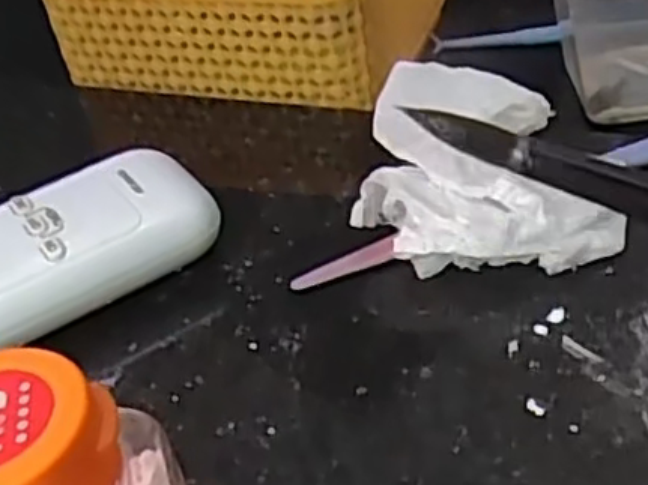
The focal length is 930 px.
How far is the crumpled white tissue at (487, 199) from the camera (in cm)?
25.0
